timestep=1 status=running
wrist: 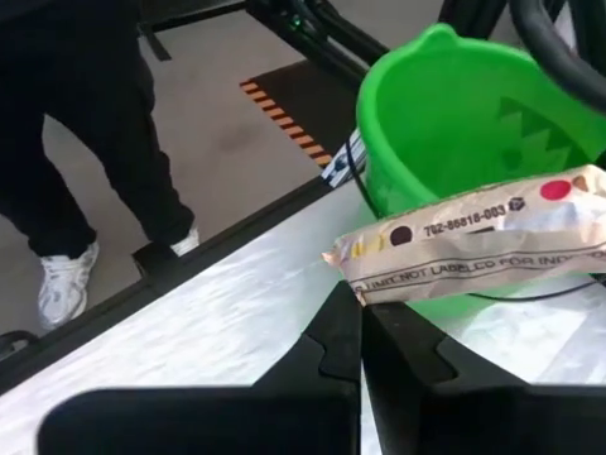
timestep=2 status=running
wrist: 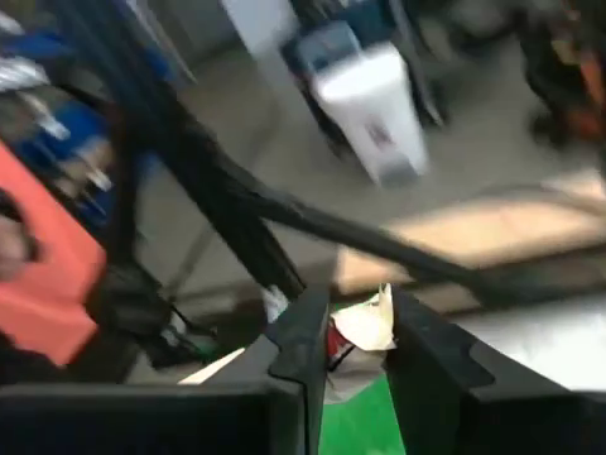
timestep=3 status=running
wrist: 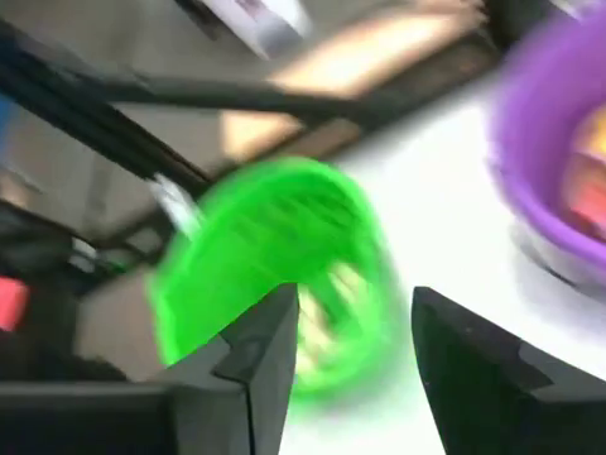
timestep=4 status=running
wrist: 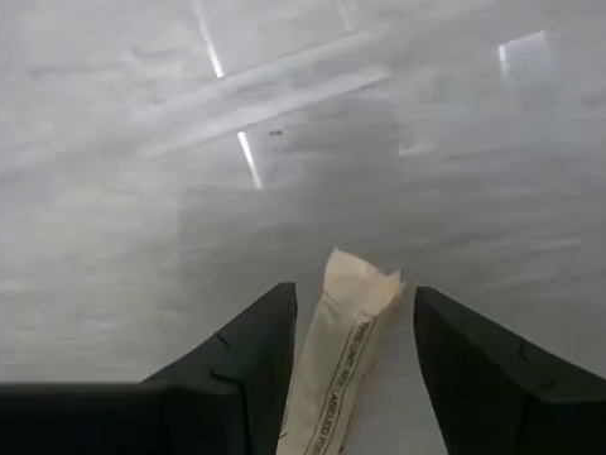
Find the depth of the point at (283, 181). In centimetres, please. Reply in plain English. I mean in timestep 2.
That's 283.7 centimeters.
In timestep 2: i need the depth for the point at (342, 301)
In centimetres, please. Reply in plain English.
Its depth is about 51.9 centimeters.
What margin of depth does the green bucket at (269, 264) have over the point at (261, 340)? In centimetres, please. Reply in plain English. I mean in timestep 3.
It's 28.5 centimeters deeper.
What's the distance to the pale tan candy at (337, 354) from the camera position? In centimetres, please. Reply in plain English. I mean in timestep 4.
Looks like 12.2 centimeters.
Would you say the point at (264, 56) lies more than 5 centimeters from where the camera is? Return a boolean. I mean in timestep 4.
True
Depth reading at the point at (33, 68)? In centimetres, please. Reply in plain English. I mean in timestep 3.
The camera is 30.4 centimeters from the point at (33, 68).
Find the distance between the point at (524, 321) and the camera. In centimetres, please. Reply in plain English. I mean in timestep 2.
It's roughly 38.7 centimeters from the lens.
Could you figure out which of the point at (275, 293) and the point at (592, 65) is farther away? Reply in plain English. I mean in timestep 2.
It's the point at (592, 65).
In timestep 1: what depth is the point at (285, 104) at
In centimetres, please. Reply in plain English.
Estimated at 171.4 centimeters.
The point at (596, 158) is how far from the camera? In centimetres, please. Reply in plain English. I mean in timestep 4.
Around 11.5 centimeters.
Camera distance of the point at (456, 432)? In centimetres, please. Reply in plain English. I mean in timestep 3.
Its depth is about 7.8 centimeters.
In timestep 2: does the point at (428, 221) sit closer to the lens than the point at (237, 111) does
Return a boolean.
True
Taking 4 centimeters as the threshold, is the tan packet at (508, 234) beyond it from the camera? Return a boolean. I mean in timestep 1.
True
